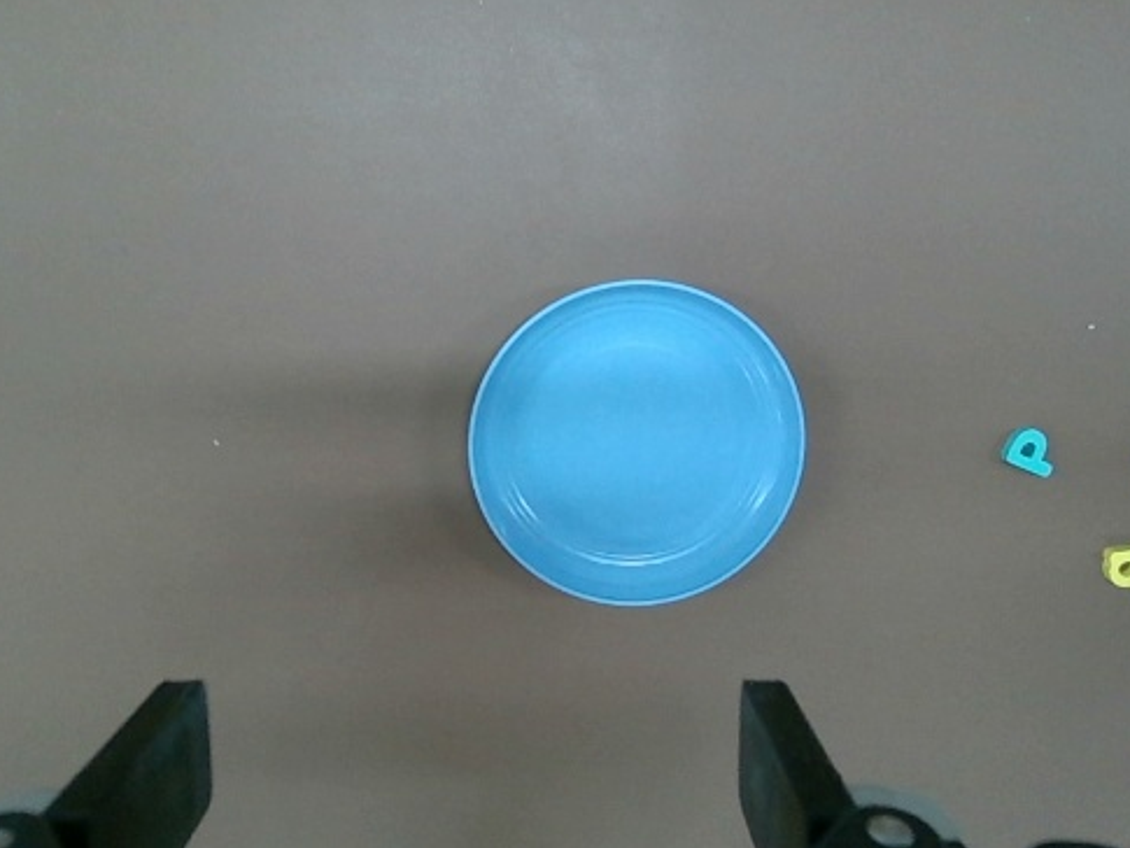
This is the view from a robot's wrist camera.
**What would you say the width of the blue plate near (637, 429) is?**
19.5 centimeters.

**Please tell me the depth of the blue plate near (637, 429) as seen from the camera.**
54.3 centimeters.

